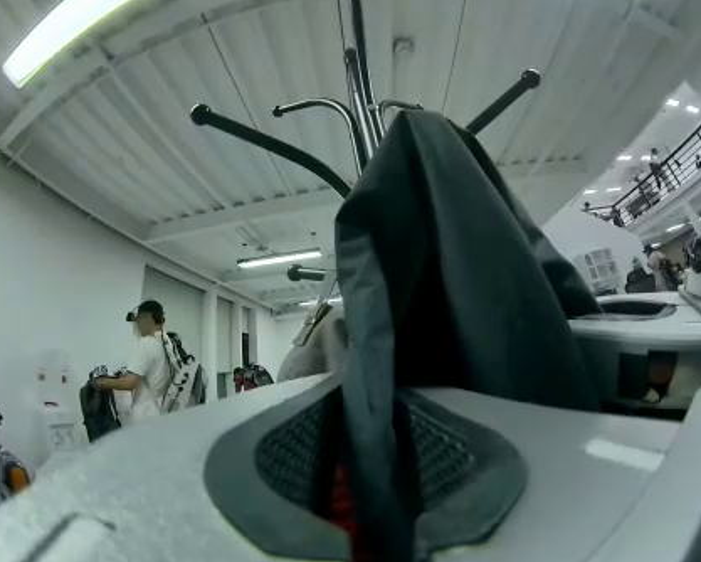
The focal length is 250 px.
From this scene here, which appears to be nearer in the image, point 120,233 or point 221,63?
point 221,63

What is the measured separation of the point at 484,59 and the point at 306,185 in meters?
1.929

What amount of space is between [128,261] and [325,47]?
3196 millimetres

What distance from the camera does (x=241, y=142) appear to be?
5.813 feet

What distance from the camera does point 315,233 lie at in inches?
137.22

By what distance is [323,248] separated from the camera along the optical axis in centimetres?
402.4

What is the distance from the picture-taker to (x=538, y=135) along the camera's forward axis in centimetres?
197.2

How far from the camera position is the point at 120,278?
2.446 m

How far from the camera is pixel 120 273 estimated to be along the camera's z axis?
245.1 centimetres

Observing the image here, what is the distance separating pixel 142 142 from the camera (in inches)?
59.88

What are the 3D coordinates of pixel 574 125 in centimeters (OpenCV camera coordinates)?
(234.5, -155.4, 180.0)

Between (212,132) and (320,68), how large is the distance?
96.7 centimetres

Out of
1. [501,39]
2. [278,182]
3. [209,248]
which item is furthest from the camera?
[209,248]

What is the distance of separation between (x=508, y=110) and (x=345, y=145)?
1.488m

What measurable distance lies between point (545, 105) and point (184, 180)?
3462mm

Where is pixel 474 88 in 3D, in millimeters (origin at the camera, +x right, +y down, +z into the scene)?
(953, -1444, 1476)

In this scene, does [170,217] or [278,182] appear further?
[170,217]

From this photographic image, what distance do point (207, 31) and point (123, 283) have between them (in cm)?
289.4

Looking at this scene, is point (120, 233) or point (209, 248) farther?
point (209, 248)

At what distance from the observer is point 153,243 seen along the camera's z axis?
273.3cm

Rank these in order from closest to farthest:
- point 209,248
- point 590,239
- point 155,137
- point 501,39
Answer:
point 501,39 → point 155,137 → point 209,248 → point 590,239

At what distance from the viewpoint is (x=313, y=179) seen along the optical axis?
2.371 m

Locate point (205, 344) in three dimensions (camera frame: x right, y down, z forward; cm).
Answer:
(-244.5, 111.5, 399.3)
